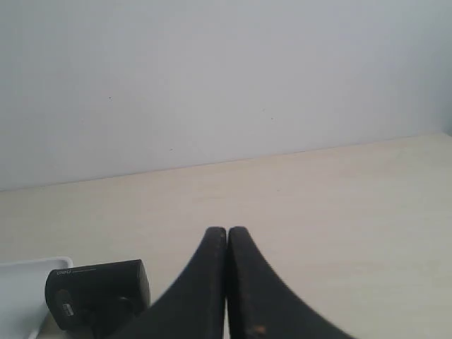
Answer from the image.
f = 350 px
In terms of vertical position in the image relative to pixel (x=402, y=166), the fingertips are further down.
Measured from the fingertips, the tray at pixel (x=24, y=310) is 385 millimetres away.
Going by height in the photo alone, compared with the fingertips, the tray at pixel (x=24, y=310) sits lower.
